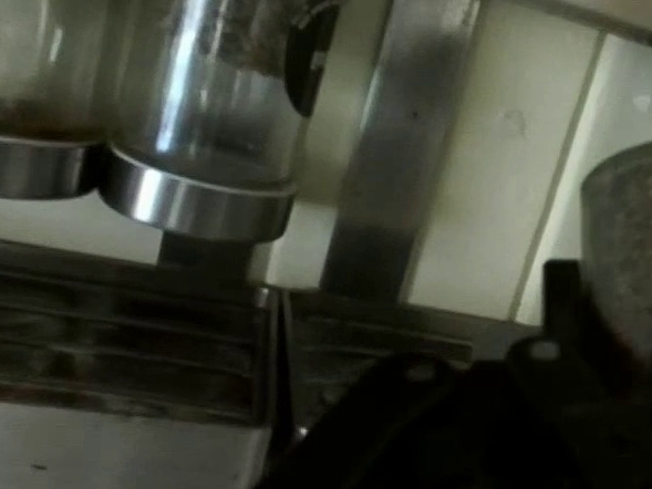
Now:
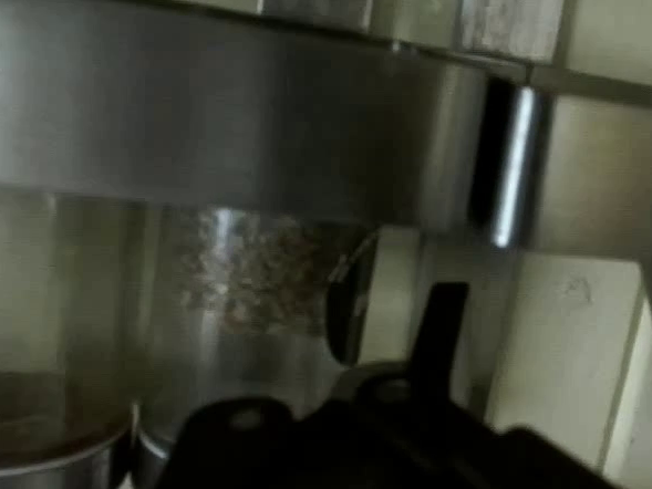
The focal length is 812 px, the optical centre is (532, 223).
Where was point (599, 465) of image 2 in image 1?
[518, 290]
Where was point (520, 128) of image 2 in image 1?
out of view
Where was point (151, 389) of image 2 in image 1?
[126, 108]
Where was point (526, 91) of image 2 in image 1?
out of view
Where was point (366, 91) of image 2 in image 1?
out of view
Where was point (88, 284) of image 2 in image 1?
[81, 1]
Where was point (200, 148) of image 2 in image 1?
out of view
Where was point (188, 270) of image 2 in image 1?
out of view
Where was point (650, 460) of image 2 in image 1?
hidden
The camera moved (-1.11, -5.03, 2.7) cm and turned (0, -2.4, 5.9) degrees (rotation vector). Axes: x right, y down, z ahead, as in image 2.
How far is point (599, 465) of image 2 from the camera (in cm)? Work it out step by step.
Match in image 1: (518, 290)
Lens distortion: small
Corrected for the turn = (518, 290) rotated by (0, 2.4, -5.9) degrees = (559, 289)
Shift in y = 289 − 465 = -176 px
Pixels from centre = 289 − 223 = 66 px
Depth = (focal length × move down − pixels from centre × move ahead) ÷ shift = (812 × (-5.03) − 66 × 2.7) ÷ (-176) = (-4084.36 − 178.2) ÷ (-176) = -4262.56 ÷ (-176) = 24.2 cm
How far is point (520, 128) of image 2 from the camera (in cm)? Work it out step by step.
Match in image 1: out of view, so can't triangulate
Estimated depth ≈ 11.9 cm
